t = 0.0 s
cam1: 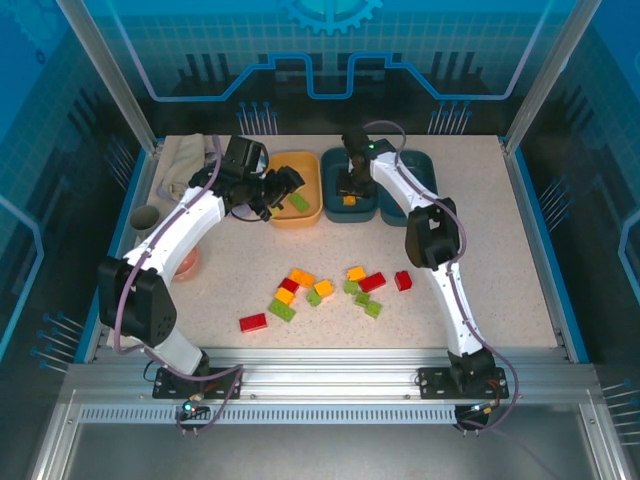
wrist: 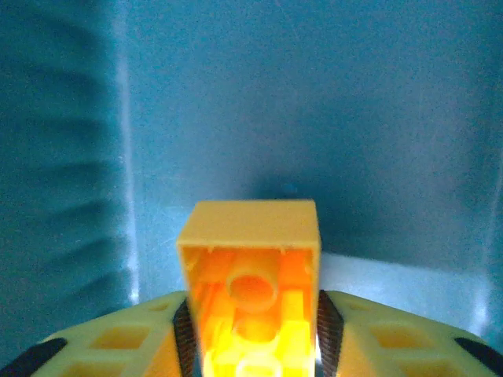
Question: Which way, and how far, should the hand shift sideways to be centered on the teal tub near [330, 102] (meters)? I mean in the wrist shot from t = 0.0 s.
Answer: Right by 0.024 m

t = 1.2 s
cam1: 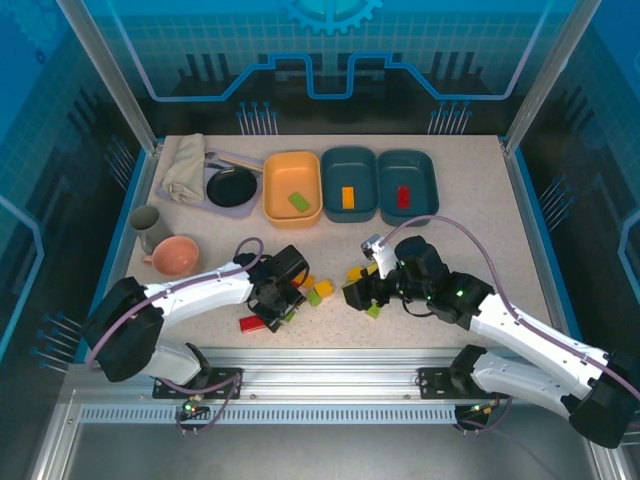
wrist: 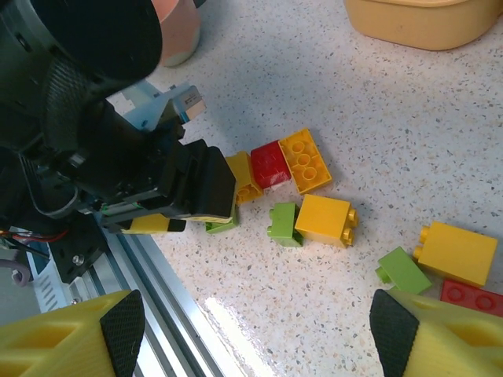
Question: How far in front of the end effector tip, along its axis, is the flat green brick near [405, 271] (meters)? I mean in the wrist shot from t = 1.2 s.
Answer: About 0.095 m

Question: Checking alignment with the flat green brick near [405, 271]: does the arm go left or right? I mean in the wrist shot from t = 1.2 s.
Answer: Right

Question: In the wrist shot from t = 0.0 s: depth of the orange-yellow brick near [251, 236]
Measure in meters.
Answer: About 0.074 m

